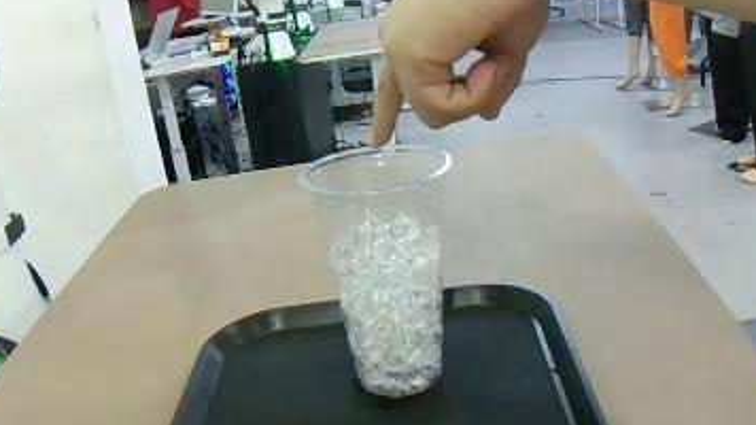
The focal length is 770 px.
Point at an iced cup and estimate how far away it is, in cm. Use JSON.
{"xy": [381, 198], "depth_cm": 42.3}
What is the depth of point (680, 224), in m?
2.81
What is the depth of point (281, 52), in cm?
294.9
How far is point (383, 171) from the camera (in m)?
0.46
